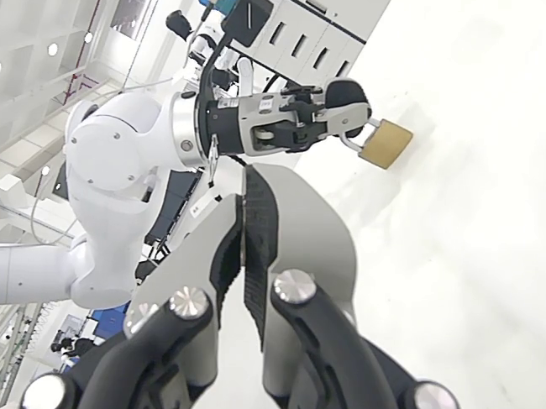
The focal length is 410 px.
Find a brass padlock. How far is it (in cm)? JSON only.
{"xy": [388, 142], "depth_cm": 38.0}
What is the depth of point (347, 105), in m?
0.372
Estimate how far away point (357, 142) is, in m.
0.419
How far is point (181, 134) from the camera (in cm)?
38.0
